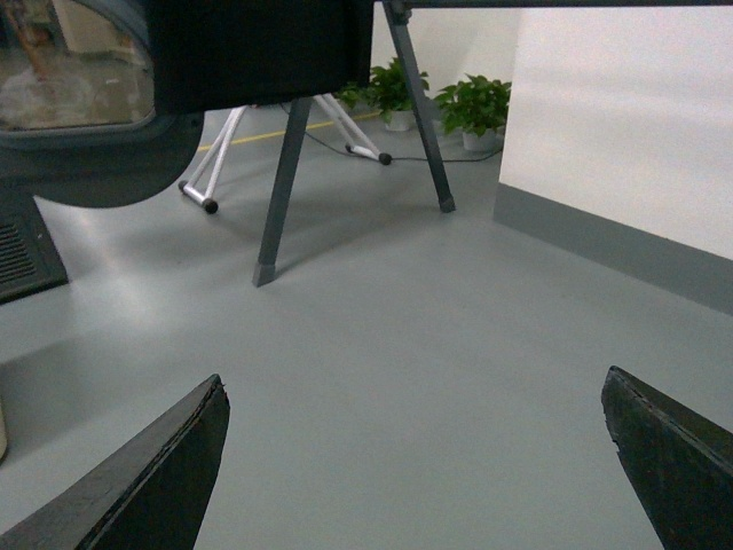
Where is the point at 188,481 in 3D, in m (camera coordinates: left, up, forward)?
(0.032, -0.036, 0.082)

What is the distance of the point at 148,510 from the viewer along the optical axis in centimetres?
7.1

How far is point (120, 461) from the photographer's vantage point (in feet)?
0.24

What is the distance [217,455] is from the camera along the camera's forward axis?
95mm

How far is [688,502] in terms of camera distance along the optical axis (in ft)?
0.25

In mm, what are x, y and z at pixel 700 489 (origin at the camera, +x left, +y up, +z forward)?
(-55, -34, 74)

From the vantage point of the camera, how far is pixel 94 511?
0.06 m

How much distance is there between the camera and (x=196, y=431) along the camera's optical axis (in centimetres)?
8.4

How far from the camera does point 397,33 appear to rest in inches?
46.38

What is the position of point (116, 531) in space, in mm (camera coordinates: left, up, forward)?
(35, -35, 63)

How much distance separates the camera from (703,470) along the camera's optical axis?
73 millimetres

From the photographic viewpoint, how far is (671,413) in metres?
0.08
